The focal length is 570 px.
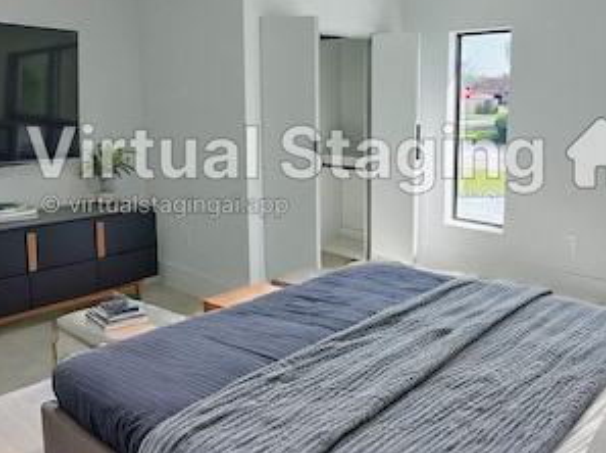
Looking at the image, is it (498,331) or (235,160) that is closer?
(498,331)

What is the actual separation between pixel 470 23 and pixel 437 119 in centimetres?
83

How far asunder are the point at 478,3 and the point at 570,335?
305 centimetres

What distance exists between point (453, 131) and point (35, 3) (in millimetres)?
3297

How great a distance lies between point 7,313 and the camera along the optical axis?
3800mm

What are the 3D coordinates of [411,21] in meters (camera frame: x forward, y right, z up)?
(4.75, 0.95, 1.79)

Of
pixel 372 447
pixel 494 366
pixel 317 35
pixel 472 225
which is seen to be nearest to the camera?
pixel 372 447

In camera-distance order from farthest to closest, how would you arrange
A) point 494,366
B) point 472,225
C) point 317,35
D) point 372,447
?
1. point 472,225
2. point 317,35
3. point 494,366
4. point 372,447

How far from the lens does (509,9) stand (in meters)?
4.09

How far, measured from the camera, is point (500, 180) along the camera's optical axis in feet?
14.7

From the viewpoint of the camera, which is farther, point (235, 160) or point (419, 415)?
point (235, 160)

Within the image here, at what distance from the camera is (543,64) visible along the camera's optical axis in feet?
13.0

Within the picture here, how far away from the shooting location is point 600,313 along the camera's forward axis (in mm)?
2371

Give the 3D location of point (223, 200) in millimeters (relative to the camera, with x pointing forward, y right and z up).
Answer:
(4146, -548, 203)

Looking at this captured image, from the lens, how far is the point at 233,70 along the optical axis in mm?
3809

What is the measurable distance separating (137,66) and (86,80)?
44 cm

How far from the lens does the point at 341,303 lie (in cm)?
260

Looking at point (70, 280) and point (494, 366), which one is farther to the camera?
point (70, 280)

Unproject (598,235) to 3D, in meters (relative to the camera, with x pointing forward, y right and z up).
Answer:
(3.93, 2.11, -0.06)

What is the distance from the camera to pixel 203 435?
167 centimetres

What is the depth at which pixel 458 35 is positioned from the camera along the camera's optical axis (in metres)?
4.55

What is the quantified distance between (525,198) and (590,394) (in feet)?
8.99

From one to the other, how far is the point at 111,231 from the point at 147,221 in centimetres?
30
